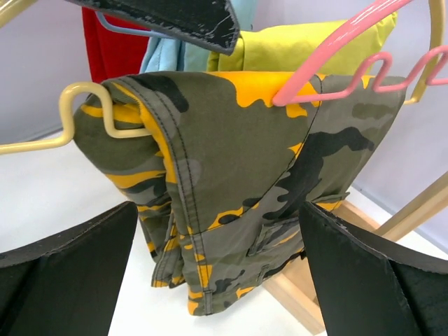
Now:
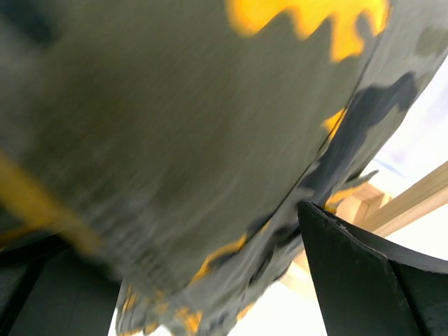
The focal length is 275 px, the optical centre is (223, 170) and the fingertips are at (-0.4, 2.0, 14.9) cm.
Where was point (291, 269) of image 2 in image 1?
[281, 280]
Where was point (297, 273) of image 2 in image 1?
[286, 287]
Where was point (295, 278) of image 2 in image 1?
[284, 293]
